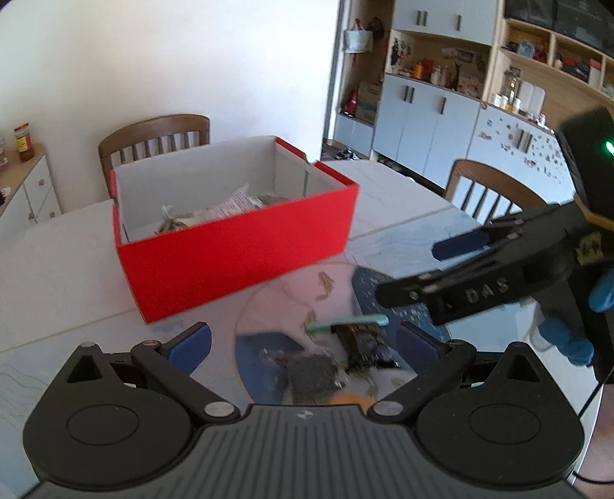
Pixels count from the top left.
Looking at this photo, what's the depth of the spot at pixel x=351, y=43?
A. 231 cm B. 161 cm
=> A.
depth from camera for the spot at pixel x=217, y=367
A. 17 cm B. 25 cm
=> B.
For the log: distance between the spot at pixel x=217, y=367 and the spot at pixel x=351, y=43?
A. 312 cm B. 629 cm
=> A.
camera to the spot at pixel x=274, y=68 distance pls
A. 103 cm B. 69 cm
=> A.
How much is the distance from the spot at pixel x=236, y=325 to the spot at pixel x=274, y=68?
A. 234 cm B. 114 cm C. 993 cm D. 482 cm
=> B.
